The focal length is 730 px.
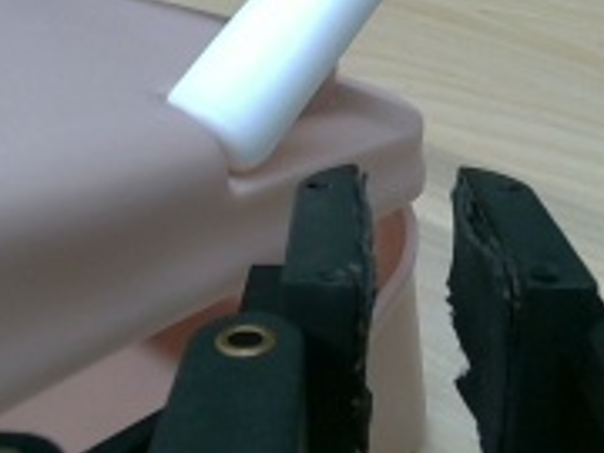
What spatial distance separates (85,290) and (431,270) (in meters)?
0.237

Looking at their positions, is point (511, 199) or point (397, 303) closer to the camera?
point (511, 199)

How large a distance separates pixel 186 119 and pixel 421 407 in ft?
0.558

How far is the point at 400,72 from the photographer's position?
0.396 m

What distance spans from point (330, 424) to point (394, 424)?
6.70 inches

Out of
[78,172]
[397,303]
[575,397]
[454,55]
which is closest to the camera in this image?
[575,397]

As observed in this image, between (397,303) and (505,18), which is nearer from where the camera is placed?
(397,303)

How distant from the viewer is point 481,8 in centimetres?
41.6

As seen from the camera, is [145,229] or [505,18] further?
[505,18]

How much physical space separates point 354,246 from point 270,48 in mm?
65

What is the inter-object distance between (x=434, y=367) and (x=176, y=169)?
0.206 m

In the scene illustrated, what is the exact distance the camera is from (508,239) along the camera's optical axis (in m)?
0.084

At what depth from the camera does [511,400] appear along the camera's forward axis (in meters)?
0.079

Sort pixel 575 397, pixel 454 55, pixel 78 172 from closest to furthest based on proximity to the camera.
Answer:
pixel 575 397
pixel 78 172
pixel 454 55

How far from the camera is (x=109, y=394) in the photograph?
0.318 m

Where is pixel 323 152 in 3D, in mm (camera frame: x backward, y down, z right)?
(-147, -15, 5)

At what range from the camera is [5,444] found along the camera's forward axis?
64 mm

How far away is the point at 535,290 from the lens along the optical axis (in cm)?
7.4

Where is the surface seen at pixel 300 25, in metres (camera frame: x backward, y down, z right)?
(-0.140, -0.039, 0.000)

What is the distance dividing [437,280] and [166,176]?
0.733 feet

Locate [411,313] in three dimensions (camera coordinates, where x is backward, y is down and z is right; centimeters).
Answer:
(-20.4, 2.4, 3.1)

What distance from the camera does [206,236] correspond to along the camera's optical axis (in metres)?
0.122

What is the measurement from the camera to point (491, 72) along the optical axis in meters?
0.384
